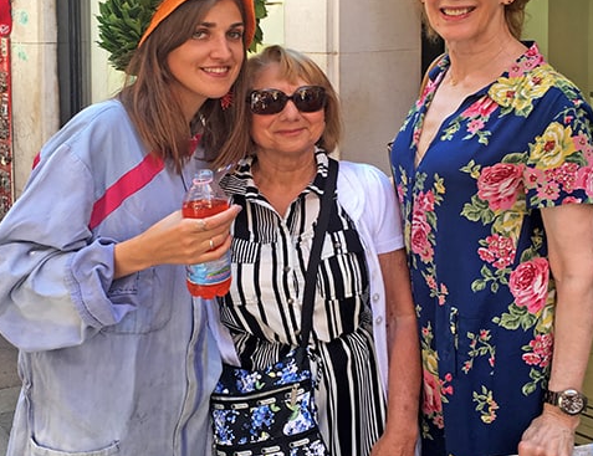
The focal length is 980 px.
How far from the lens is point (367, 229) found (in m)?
2.32

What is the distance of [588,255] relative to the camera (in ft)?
6.91

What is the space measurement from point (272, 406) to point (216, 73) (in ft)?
2.52

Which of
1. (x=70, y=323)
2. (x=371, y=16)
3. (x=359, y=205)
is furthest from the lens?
(x=371, y=16)

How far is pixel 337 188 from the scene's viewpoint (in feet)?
7.71

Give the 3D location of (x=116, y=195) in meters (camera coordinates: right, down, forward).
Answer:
(-0.38, -0.07, 2.08)

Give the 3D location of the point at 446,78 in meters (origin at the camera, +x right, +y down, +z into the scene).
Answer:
(0.37, -0.37, 2.44)

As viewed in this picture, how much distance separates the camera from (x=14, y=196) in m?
7.29

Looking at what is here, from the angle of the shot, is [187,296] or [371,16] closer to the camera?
[187,296]

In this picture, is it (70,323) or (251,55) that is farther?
(251,55)

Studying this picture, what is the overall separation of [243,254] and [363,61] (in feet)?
7.28

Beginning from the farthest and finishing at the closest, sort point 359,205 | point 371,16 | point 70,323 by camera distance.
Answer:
1. point 371,16
2. point 359,205
3. point 70,323

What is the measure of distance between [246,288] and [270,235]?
141 millimetres

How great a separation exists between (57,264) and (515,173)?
979 mm

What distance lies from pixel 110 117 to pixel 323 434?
882 mm

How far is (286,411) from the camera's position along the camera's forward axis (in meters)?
2.25

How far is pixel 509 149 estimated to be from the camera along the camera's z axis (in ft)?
6.92

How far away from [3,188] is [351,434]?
5.56 m

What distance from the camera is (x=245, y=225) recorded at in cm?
231

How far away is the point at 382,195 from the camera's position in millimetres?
2375

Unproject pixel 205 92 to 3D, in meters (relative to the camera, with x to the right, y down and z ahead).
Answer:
(-0.20, -0.30, 2.21)

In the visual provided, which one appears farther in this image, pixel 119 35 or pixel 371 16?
pixel 371 16

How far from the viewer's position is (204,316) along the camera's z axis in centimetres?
224
